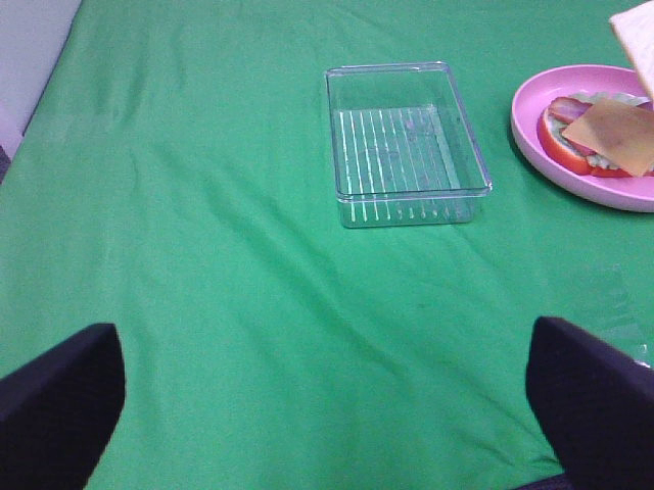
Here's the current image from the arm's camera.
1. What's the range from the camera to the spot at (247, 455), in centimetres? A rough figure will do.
Somewhere near 34 cm.
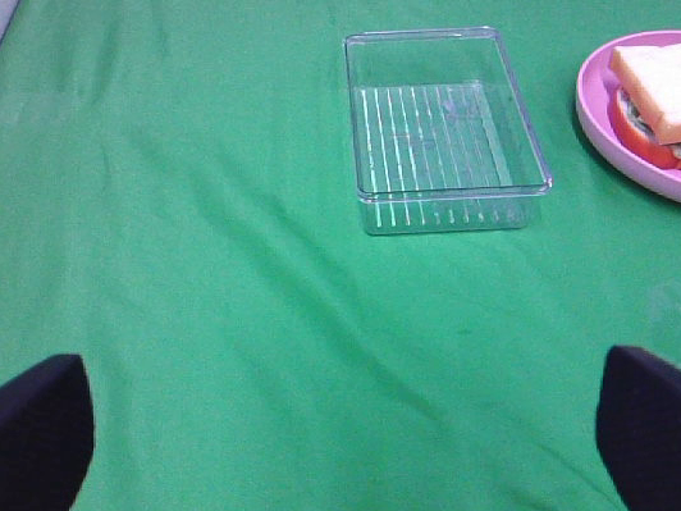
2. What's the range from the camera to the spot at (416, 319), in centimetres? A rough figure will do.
Somewhere near 42 cm.
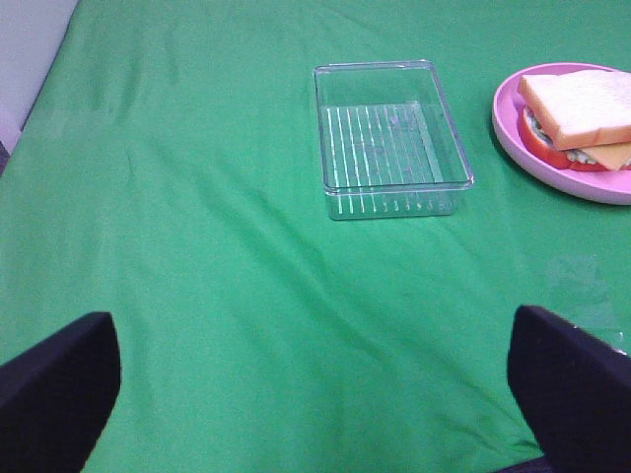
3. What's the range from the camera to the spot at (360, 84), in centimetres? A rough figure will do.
Somewhere near 56 cm.
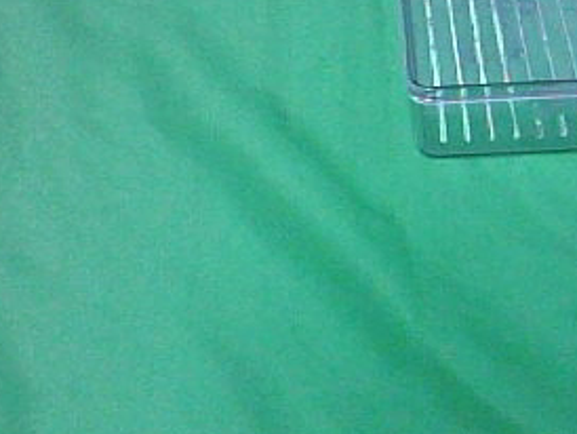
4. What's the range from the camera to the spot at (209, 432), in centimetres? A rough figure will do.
Somewhere near 39 cm.
